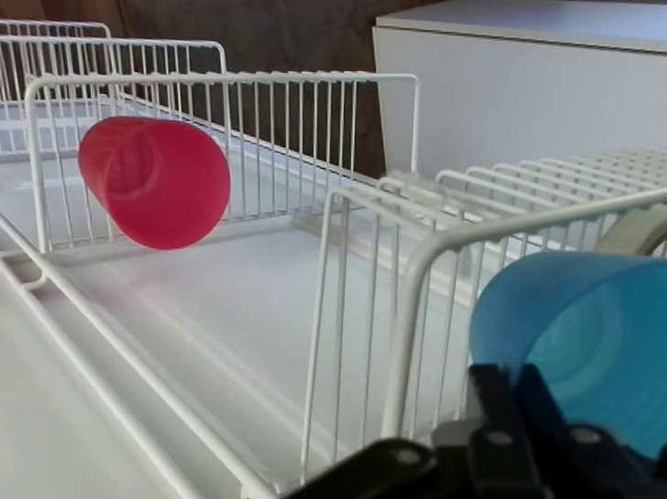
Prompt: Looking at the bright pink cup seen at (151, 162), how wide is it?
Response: 8.9 cm

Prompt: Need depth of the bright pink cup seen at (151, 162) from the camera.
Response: 41.6 cm

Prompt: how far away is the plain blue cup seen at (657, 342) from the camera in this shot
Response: 19.7 cm

